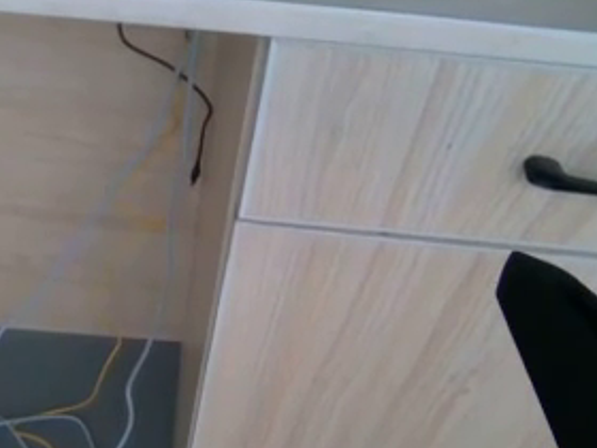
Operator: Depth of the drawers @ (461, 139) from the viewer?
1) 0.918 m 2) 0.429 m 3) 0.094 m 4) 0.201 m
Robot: 2) 0.429 m
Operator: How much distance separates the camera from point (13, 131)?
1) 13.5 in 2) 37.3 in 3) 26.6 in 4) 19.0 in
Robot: 2) 37.3 in
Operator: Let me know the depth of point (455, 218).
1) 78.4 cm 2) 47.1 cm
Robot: 2) 47.1 cm
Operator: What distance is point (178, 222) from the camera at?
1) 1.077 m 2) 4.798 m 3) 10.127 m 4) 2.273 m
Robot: 1) 1.077 m
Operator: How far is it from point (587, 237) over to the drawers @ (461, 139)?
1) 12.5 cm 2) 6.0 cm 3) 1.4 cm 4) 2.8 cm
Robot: 1) 12.5 cm
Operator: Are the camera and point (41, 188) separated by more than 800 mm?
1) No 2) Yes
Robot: 2) Yes
